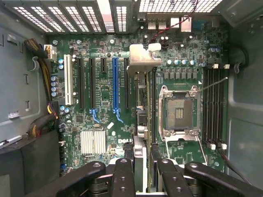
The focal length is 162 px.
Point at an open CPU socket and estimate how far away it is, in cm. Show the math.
Position in the image: (179, 108)
Opposite edges: (179, 90), (179, 139)
Span in the image = 139 - 90 = 49 px
Physical span: about 8.8 cm
Depth = focal length * physical span / span in the image = 162 * 8.8 / 49 = 29.1 cm
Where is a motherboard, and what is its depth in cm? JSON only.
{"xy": [103, 119], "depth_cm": 29.3}
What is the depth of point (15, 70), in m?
0.21
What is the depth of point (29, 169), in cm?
19.1
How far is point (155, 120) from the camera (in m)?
0.29
